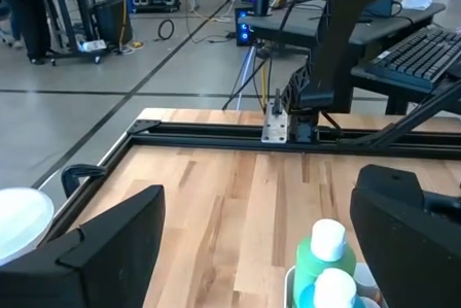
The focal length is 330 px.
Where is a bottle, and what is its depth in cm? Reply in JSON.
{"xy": [331, 305], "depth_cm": 22.2}
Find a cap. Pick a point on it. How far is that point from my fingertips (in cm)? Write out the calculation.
Where the fingertips would meet: pixel (259, 200), depth ≈ 11.0 cm
Cap: pixel (329, 232), depth ≈ 26.7 cm
Ahead = object depth - fingertip depth = 26.7 - 11.0 = 15.7 cm
Right of the fingertips ≈ 7.1 cm
Down from the fingertips ≈ 5.3 cm
Total distance = √(ahead² + right² + down²) = √(15.7² + 7.1² + 5.3²) = 18.0 cm
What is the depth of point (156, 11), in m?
5.677
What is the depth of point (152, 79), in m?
3.438
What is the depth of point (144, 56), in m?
4.135
